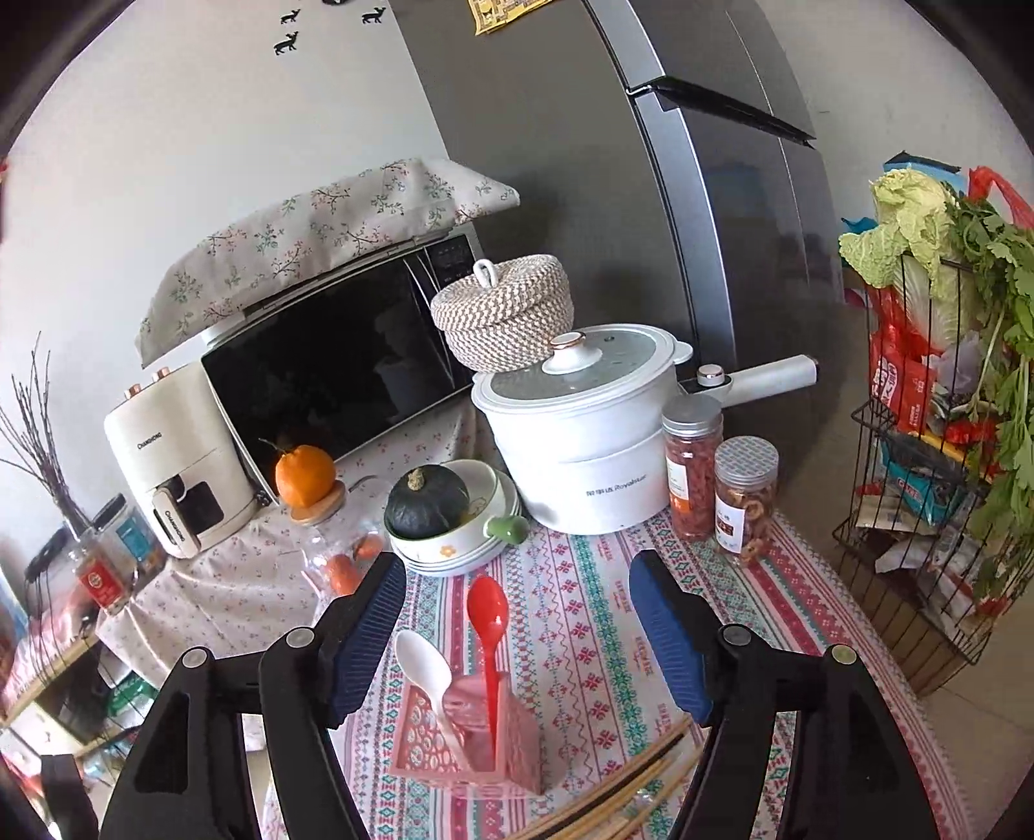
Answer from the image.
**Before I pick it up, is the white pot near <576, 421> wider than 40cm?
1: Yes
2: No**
2

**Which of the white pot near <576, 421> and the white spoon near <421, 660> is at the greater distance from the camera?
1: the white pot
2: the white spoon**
1

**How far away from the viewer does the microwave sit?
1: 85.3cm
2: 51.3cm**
2

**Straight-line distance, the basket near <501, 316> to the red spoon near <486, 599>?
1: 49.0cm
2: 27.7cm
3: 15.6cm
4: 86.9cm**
2

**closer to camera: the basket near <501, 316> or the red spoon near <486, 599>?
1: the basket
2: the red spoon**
2

